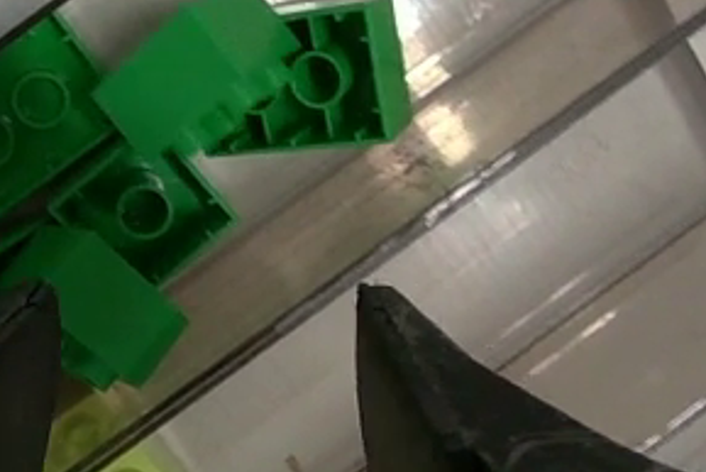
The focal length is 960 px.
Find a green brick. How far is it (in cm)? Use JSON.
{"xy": [345, 91], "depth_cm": 22.1}
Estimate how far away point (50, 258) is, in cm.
20.9
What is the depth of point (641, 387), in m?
0.287
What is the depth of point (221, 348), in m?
0.211
